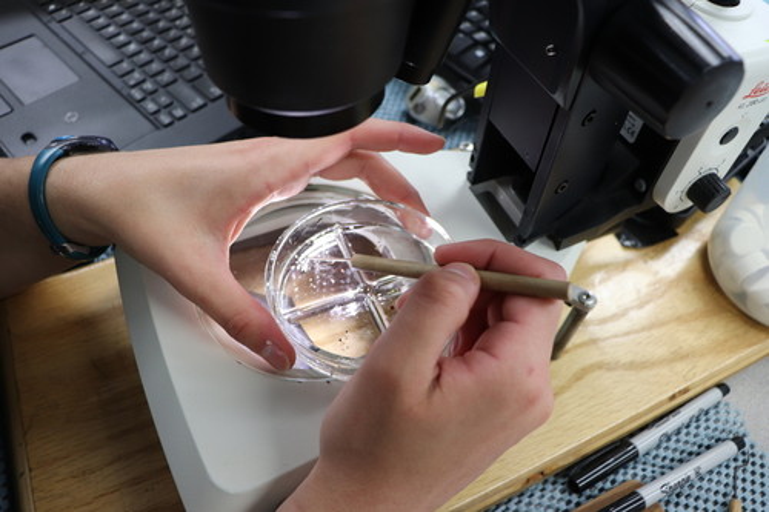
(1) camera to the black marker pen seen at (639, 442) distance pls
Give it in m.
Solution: Depth: 0.52m.
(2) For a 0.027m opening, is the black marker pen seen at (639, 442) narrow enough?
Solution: yes
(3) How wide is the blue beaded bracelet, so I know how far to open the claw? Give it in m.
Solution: Best guess: 0.07m.
